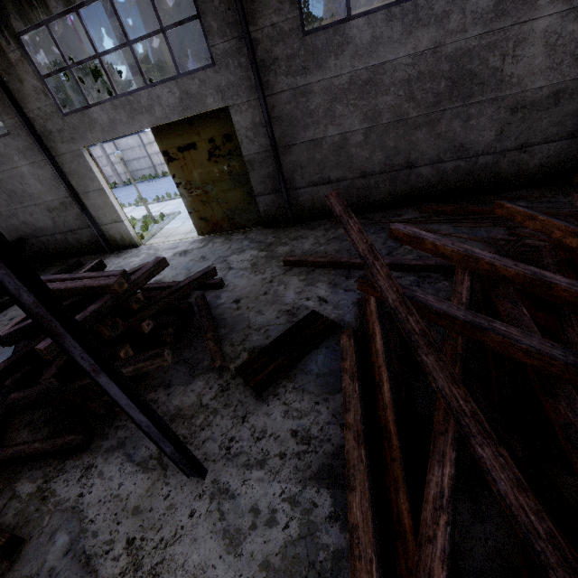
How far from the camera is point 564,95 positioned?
273 inches

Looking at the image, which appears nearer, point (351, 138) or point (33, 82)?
point (351, 138)

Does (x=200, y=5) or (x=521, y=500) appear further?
(x=200, y=5)

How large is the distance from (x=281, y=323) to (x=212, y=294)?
250 cm

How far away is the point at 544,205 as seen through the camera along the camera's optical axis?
7.36 meters

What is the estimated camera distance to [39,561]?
139 inches

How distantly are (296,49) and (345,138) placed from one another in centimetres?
246

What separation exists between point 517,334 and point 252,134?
835 centimetres

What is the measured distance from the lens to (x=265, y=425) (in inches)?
168

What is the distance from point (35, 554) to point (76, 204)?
36.2 feet

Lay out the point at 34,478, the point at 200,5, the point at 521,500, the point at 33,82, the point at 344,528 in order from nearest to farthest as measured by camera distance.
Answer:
the point at 521,500, the point at 344,528, the point at 34,478, the point at 200,5, the point at 33,82

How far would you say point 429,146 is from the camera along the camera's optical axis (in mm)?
8047

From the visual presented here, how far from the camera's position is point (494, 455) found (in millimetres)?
2496

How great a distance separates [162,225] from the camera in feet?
45.2

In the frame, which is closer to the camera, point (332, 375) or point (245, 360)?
point (332, 375)

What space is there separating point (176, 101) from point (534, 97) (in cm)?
942

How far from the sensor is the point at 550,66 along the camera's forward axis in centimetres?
667

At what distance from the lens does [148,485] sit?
3.96 meters

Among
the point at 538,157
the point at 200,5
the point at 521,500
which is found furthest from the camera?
the point at 538,157

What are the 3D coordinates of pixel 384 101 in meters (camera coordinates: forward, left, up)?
(7.61, -2.51, 4.94)

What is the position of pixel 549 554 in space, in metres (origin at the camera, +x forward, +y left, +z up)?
(2.12, -1.91, -1.95)

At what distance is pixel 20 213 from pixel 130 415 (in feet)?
45.3

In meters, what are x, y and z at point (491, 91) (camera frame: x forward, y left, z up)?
(7.12, -4.99, 4.86)
